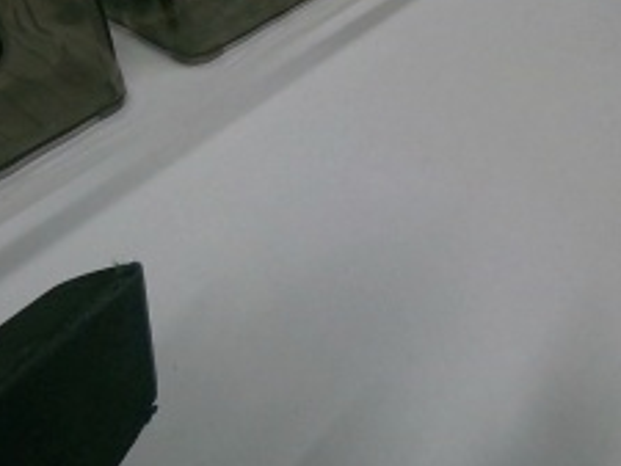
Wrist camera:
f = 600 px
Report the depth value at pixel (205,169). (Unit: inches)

7.4in

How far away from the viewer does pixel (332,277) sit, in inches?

6.3in

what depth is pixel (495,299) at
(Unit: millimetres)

154mm

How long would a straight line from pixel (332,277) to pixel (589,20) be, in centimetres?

17.4cm

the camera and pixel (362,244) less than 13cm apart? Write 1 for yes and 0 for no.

0

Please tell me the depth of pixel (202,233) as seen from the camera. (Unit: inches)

6.8in

